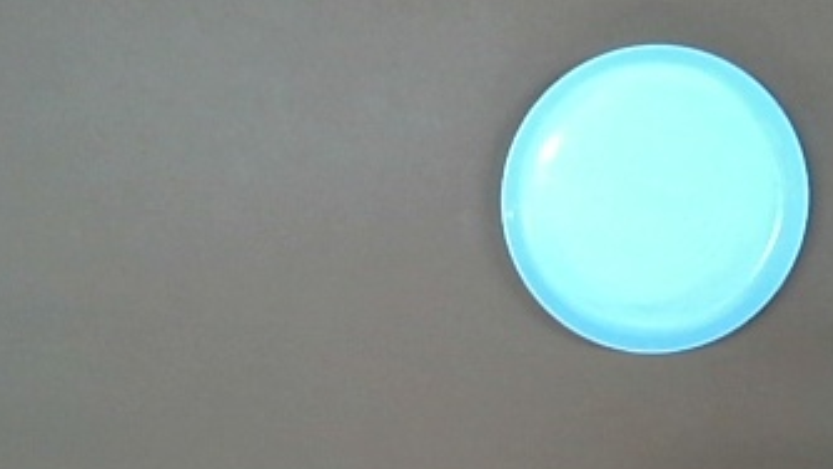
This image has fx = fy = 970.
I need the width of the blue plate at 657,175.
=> 18.4 centimetres
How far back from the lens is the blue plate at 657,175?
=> 59.7 centimetres
